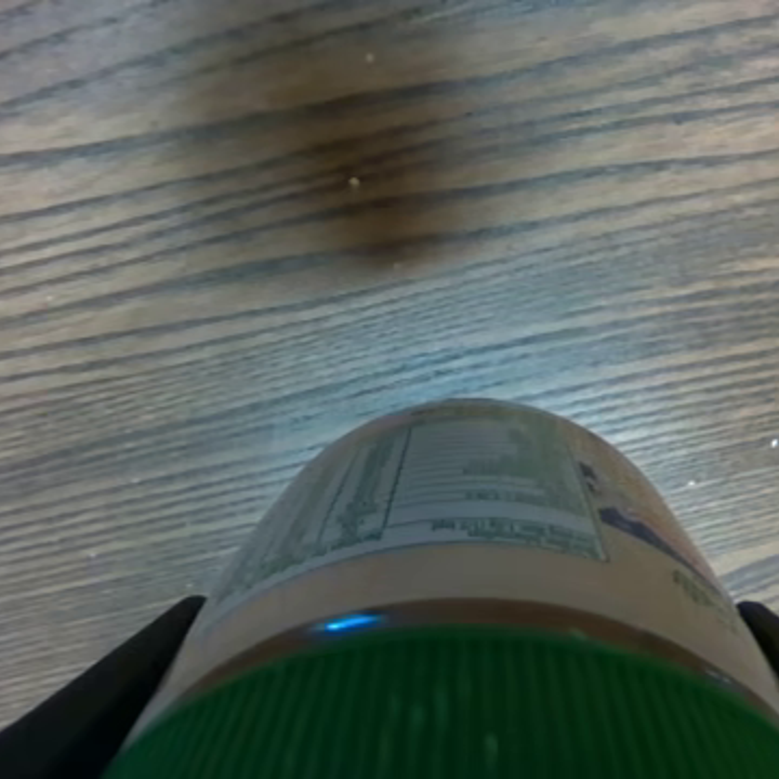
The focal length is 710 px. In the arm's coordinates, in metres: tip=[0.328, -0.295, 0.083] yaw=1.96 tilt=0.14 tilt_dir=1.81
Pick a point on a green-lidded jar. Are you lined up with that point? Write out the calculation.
Green-lidded jar: pixel (470, 624)
Spot straight below the gripper: (413, 363)
Offset right in the picture ≈ -0.002 m
Offset up in the picture ≈ 0.029 m (measured in the arm's xy plane; from this camera angle, the point appears below the landing spot)
Picture right, in the arm's axes = (cos(yaw), sin(yaw)) = (cos(1.96), sin(1.96)) = (-0.379, 0.925)
Picture up, in the arm's axes = (-sin(yaw), cos(yaw)) = (-0.925, -0.379)
Move = offset right × picture right + offset up × picture up = -0.002 × (-0.379, 0.925) + 0.029 × (-0.925, -0.379) = (-0.026, -0.013) m
Target = tip + move = (0.328, -0.295) + (-0.026, -0.013) = (0.302, -0.308) m
Distance to move = √((-0.026)² + (-0.013)²) = 0.029 m
Lined up (within 0.02 m)? 0.029 ≥ 0.02, so no
